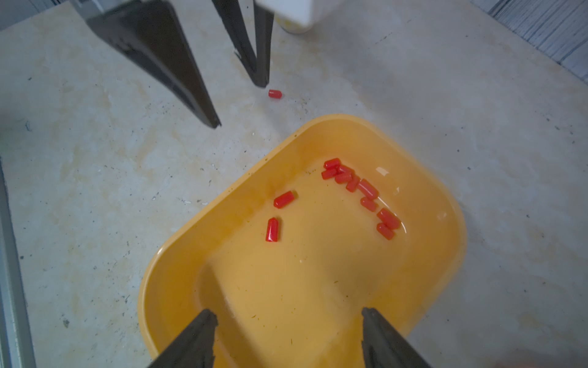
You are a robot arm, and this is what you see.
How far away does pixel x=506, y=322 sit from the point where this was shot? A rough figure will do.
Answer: 193 millimetres or so.
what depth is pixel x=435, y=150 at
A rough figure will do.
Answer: Approximately 250 millimetres.
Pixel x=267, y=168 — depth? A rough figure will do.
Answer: Its depth is about 187 millimetres.
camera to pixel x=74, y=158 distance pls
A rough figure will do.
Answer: Roughly 273 millimetres from the viewpoint.
